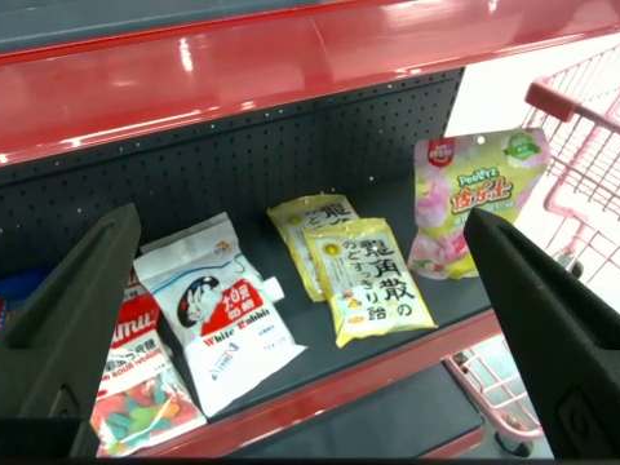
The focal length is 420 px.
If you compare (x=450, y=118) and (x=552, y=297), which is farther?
(x=450, y=118)

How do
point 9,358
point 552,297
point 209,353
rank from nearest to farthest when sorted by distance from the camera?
point 9,358
point 552,297
point 209,353

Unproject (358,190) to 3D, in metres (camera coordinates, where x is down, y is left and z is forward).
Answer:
(-0.070, -0.081, 0.734)

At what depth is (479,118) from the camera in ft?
2.538

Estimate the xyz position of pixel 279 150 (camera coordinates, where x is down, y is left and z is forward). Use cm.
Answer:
(-12.0, 4.6, 62.7)

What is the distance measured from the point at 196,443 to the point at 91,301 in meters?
0.428

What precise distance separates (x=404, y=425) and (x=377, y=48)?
0.819m

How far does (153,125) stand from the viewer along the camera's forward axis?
0.178m

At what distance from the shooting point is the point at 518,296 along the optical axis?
4.23 inches

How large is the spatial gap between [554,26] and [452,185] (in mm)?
294

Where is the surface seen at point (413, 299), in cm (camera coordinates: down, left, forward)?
(8.8, -13.5, 57.0)

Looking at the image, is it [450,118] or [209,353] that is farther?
[450,118]

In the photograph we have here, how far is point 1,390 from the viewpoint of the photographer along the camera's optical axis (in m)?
0.066

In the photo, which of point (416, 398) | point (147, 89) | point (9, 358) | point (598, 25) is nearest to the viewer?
point (9, 358)

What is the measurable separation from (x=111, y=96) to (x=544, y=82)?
60.3cm

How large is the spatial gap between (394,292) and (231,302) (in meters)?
0.213

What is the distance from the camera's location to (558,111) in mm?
577

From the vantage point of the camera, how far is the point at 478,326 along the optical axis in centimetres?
58.8

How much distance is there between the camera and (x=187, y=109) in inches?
7.21

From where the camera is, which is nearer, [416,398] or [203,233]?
[203,233]

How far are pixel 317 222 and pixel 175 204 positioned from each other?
21.2 cm

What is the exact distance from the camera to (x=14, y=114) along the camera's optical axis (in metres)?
0.158

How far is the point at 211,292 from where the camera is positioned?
52.2cm
